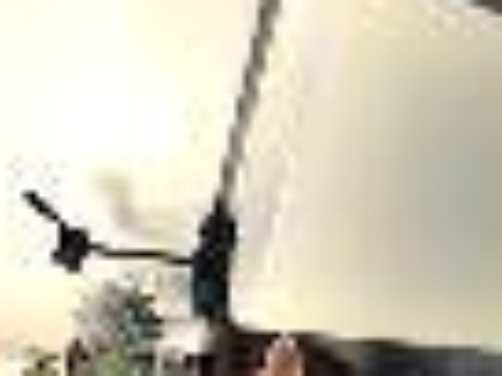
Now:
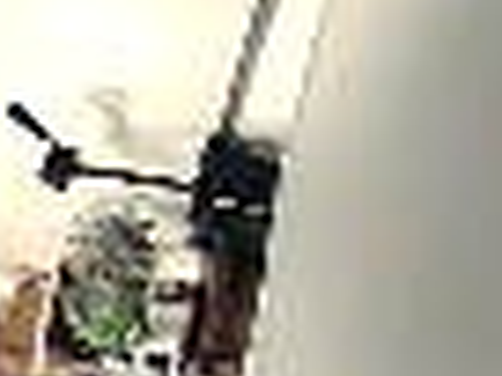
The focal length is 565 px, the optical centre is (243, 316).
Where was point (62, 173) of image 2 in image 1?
[76, 253]
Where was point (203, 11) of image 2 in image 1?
[194, 102]
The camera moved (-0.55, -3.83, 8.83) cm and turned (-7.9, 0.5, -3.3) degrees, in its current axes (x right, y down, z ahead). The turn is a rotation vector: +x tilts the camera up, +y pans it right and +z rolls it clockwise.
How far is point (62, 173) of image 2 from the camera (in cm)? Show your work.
In image 1: (76, 253)
Lens distortion: too large to triangulate
Depth by eye ≈ 114.7 cm
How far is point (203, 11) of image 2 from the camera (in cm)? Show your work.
In image 1: (194, 102)
Lens distortion: too large to triangulate
Depth by eye ≈ 79.0 cm
